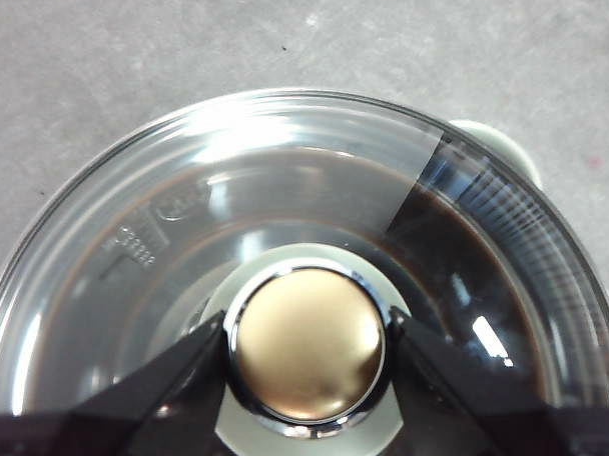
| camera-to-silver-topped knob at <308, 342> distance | 105mm |
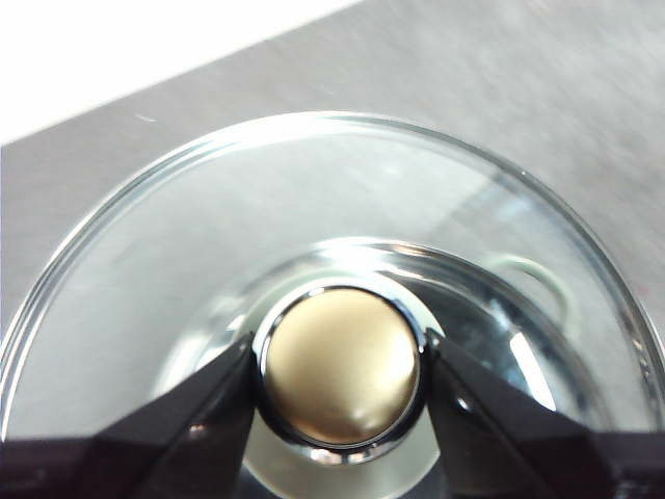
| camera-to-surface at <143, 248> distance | 465mm |
